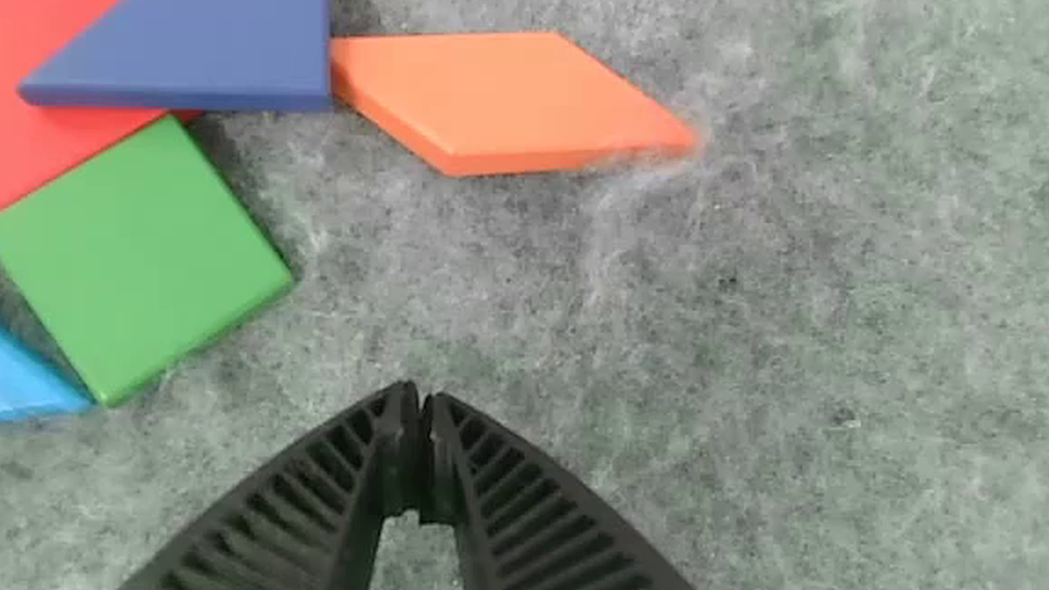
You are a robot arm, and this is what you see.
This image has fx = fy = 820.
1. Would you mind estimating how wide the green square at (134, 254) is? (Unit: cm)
Approximately 3.5 centimeters.
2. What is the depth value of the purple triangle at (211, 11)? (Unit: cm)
Approximately 13.4 centimeters.
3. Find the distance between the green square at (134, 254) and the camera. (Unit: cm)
Approximately 13.1 centimeters.
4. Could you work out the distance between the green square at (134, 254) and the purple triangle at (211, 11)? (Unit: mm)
Approximately 41 millimeters.
